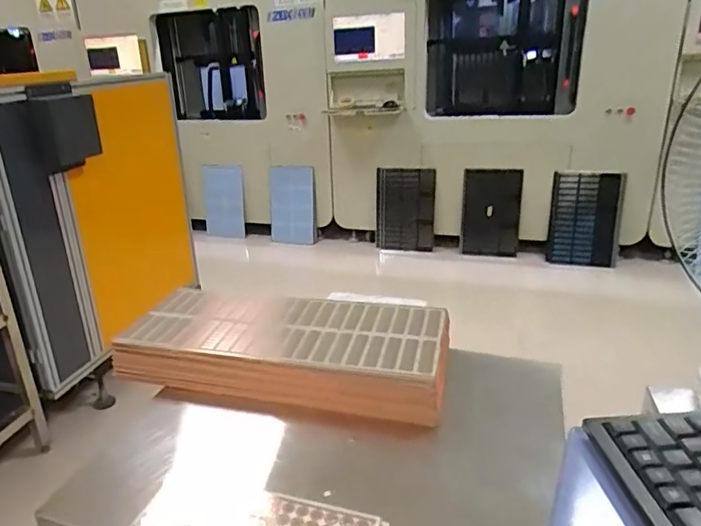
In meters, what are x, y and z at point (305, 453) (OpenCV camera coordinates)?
(-0.071, 0.295, 0.840)

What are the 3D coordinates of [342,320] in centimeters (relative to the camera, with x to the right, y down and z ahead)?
(-1.8, 11.7, 111.9)

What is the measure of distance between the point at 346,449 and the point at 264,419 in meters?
0.17

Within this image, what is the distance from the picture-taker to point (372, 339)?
1.03m

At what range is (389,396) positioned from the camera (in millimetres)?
917

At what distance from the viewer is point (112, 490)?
0.77 meters

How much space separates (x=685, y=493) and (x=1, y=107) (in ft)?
5.52

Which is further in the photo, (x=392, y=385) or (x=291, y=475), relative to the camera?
(x=392, y=385)

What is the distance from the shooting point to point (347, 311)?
112.7 centimetres

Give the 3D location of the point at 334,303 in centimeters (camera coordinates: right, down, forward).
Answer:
(-3.4, 8.6, 114.3)

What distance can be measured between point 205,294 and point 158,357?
27.3cm

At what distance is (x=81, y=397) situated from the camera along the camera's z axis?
1.99 metres

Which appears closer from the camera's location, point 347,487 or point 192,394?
point 347,487

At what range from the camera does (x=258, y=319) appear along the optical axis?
42.37 inches

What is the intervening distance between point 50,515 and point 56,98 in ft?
4.28

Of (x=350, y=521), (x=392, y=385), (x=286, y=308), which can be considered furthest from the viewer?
(x=286, y=308)

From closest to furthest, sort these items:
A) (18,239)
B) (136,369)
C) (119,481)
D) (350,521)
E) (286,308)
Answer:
1. (350,521)
2. (119,481)
3. (136,369)
4. (286,308)
5. (18,239)

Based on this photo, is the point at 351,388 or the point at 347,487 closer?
the point at 347,487

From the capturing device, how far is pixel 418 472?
79.7 centimetres

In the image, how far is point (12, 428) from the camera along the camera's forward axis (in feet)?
5.16

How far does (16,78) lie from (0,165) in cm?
25.1

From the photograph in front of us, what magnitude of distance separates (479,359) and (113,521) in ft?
2.22

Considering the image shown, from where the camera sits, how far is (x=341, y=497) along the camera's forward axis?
0.76 m
